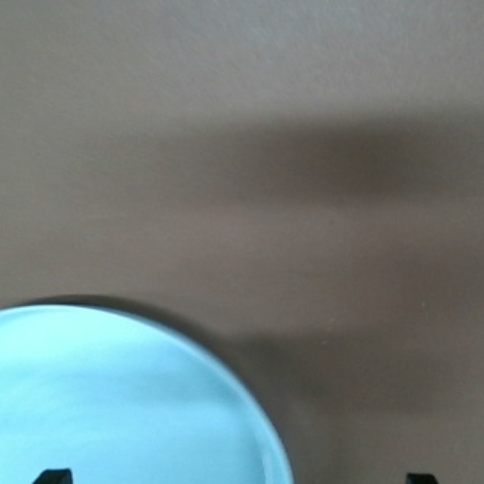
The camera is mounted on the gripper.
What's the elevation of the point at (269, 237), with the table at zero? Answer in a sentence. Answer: Measured up from the table, the point at (269, 237) is at 0.0 cm.
